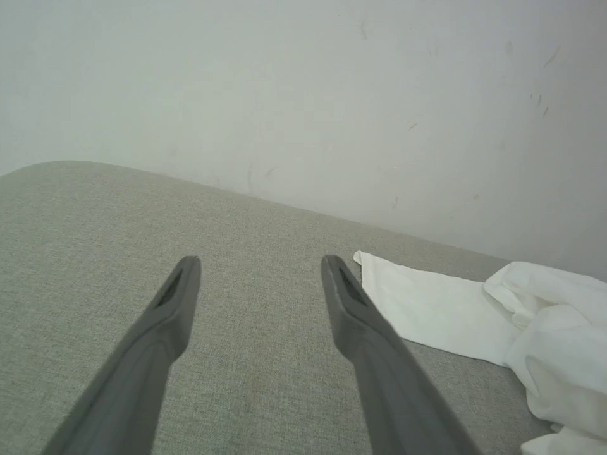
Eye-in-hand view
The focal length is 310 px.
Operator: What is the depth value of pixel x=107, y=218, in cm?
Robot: 28.7 cm.
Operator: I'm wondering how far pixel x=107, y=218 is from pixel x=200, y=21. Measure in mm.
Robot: 320 mm.
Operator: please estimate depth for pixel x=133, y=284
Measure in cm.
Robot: 22.3 cm.
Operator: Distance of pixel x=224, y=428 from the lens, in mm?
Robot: 163 mm.
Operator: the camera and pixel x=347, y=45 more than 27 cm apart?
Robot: Yep.
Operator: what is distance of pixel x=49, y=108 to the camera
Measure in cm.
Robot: 48.4 cm.
